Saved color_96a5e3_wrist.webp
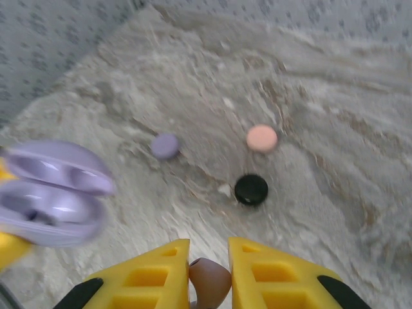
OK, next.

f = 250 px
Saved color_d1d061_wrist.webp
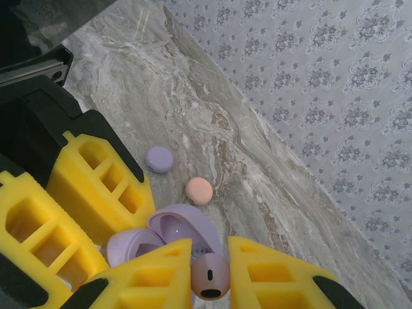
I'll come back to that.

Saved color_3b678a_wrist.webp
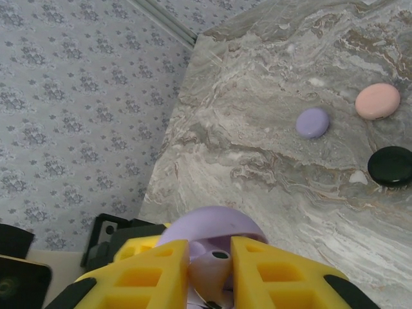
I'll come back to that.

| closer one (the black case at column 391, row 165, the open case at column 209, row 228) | open case |
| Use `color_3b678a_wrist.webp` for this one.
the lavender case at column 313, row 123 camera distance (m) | 0.38 |
